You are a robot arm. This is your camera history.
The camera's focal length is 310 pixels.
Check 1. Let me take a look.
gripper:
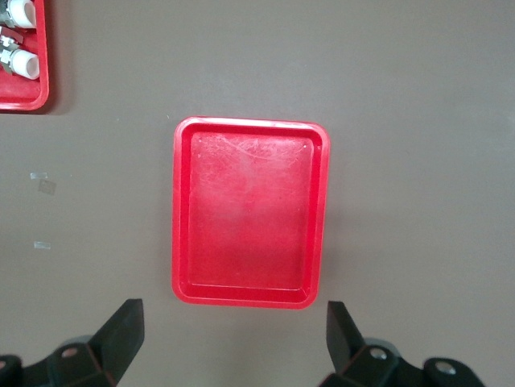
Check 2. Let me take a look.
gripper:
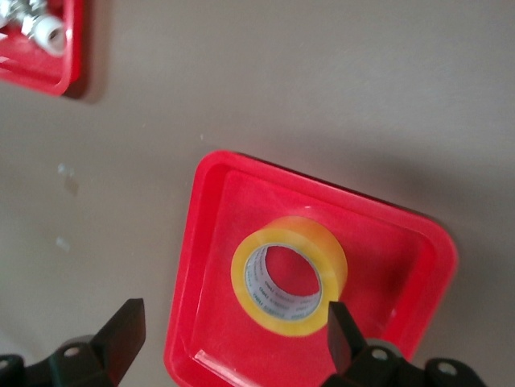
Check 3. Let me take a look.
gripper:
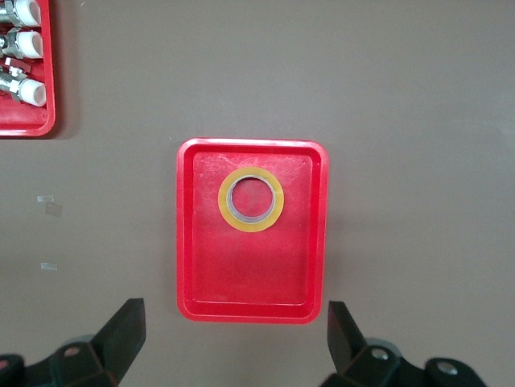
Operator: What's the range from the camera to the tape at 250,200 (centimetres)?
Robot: 57.8
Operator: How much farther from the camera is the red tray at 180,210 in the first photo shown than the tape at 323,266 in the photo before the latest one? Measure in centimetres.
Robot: 26.3
